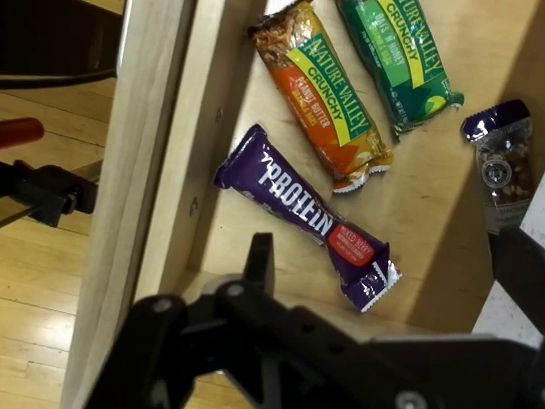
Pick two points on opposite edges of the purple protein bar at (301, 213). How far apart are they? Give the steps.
Physical size: about 14.6 cm
Edge pixels: (233, 151), (386, 292)
Apparent size = sqrt((386 - 233)^2 + (292 - 151)^2) = 208 px
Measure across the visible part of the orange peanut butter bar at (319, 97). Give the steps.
Physical size: about 4.0 cm
Edge pixels: (293, 111), (349, 82)
Apparent size = sqrt((349 - 293)^2 + (111 - 82)^2) = 63 px
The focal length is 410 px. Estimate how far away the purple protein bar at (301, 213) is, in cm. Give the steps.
Distance from the camera = focal length * physical size / apparent size = 410 * 14.6 / 208 = 28.8 cm
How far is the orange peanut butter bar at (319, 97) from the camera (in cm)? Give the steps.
Distance from the camera = focal length * physical size / apparent size = 410 * 4.0 / 63 = 26.0 cm
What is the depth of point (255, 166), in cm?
27.5
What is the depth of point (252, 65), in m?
0.277
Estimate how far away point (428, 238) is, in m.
0.315
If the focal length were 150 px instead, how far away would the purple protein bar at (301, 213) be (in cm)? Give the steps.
Distance from the camera = focal length * physical size / apparent size = 150 * 14.6 / 208 = 10.5 cm
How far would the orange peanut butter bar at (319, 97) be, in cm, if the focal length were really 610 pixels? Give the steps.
Distance from the camera = focal length * physical size / apparent size = 610 * 4.0 / 63 = 38.7 cm
